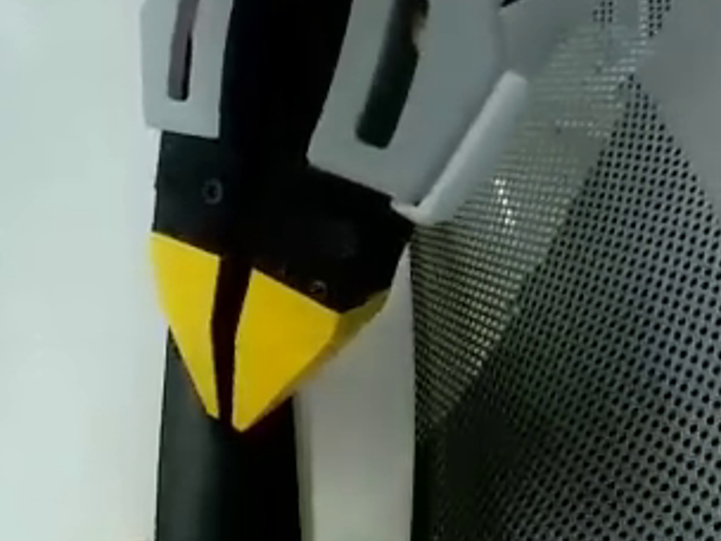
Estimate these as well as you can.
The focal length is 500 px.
Operator: Compute the depth of the long black remote at (231, 511) in camera coordinates. Answer in mm. Just the number.
Robot: 106
Operator: 300 mm — is the point at (119, 359) closer than that to the camera?
Robot: Yes
Operator: Depth ordering question: the point at (112, 193) in front of the point at (48, 103) relative to the camera?
Robot: Yes
Operator: What depth would a depth sensor at the camera report for the point at (366, 364)? Answer in mm. Just the number.
Robot: 166
Operator: What's the depth to the point at (356, 98)? Answer in mm. Just the number.
Robot: 84
